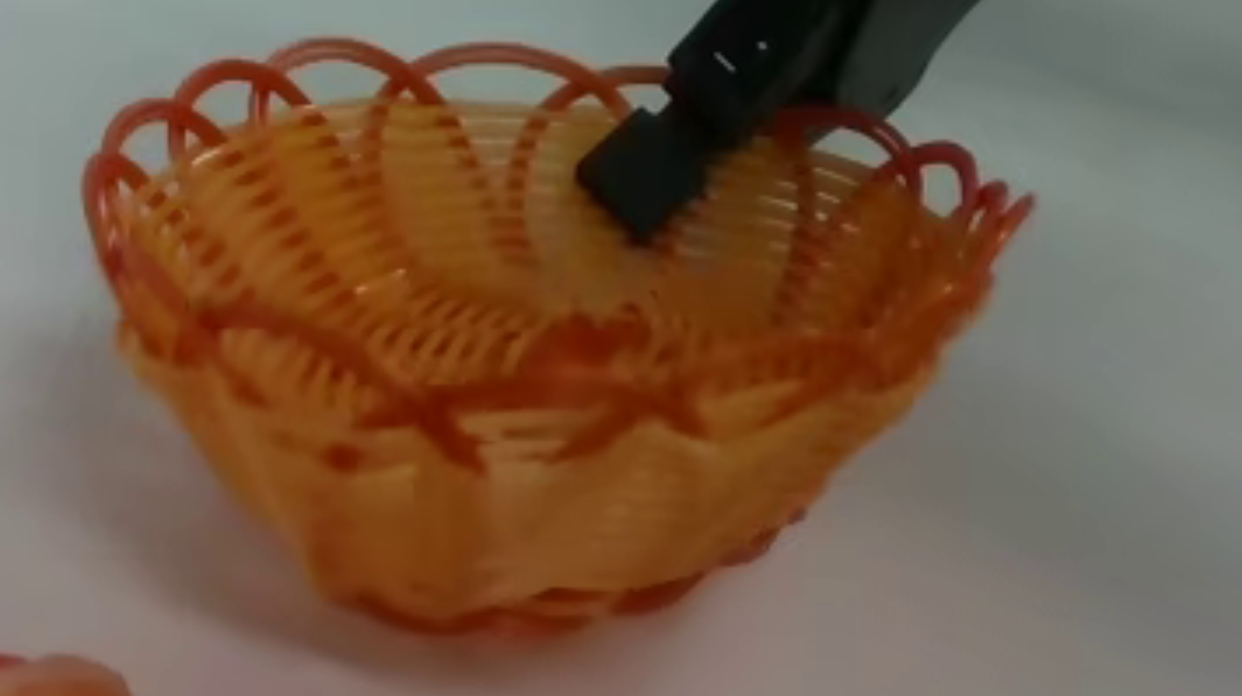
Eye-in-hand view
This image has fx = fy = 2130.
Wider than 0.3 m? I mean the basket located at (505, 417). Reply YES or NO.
NO
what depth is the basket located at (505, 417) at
27.4 cm
